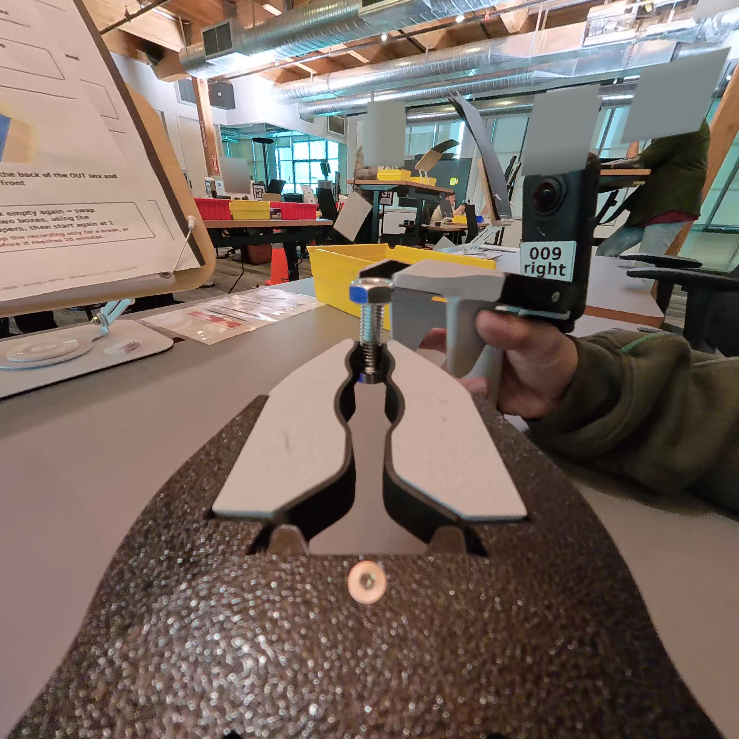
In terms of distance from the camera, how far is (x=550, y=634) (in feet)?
0.143

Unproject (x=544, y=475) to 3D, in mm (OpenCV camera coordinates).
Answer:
(40, 24, 71)

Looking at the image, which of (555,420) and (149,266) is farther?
(149,266)

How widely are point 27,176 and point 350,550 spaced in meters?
0.405

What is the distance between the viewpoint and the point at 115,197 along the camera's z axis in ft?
1.031

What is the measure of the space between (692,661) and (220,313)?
613mm

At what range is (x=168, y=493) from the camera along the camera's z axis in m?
0.066

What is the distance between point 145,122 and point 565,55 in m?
6.279

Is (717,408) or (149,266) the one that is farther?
(149,266)

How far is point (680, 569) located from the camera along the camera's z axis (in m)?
0.177

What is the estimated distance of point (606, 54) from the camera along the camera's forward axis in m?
4.195

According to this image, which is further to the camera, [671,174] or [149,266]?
[671,174]

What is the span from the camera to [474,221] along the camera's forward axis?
4.442 m

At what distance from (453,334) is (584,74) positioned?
6.936 m

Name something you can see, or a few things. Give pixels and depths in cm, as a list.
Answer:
- laminated sheet [239, 311]: 55.2 cm
- hex nut [372, 290]: 11.7 cm
- grey table [120, 440]: 25.1 cm
- printed sheet [80, 160]: 29.9 cm
- yellow bin [336, 276]: 55.9 cm
- green sleeve [647, 408]: 20.1 cm

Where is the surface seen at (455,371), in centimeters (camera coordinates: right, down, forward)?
(4.8, 0.1, 17.3)

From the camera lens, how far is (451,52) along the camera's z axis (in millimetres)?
4713

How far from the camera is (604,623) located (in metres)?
0.048
